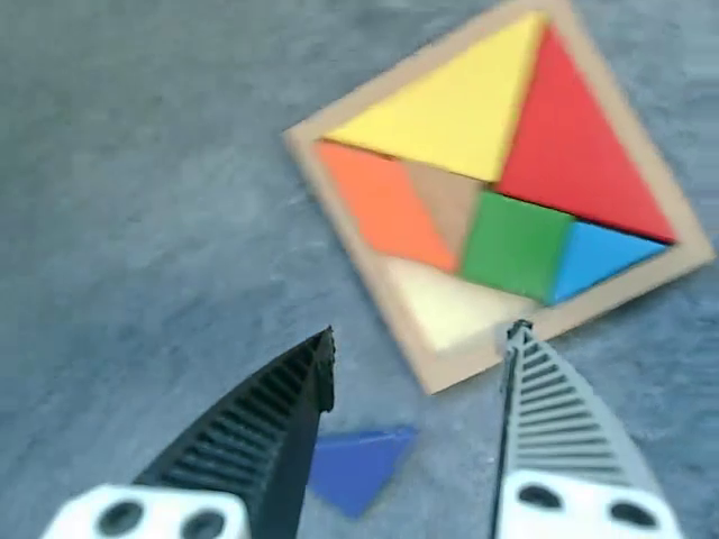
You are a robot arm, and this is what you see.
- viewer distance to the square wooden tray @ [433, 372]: 20.5 cm
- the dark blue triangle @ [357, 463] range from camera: 20.8 cm
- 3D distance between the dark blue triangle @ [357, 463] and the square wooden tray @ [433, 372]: 4.9 cm
